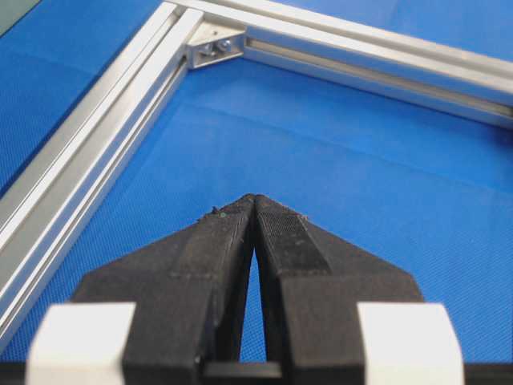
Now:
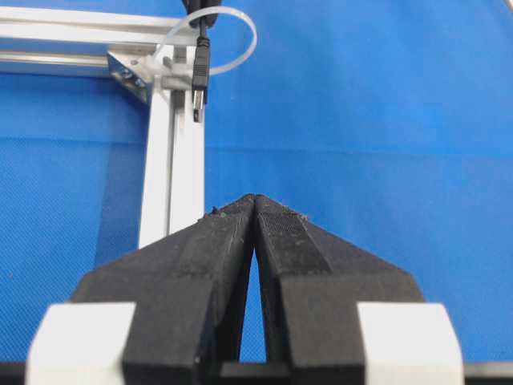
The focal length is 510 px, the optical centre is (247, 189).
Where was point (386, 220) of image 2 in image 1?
out of view
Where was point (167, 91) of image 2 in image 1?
out of view
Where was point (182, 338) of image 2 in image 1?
on the gripper
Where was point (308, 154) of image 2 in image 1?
out of view
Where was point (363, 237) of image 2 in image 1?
out of view
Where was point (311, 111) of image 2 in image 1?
out of view
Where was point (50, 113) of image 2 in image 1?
[451, 153]
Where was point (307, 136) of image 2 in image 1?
out of view
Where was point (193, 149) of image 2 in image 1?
out of view
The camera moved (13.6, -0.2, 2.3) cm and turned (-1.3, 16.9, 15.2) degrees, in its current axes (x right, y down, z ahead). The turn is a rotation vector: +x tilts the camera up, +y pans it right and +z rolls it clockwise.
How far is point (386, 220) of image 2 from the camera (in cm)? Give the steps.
Match in image 1: out of view, so can't triangulate
Depth ≈ 28.9 cm
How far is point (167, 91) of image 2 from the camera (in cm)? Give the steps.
Match in image 1: out of view, so can't triangulate
Depth ≈ 29.2 cm
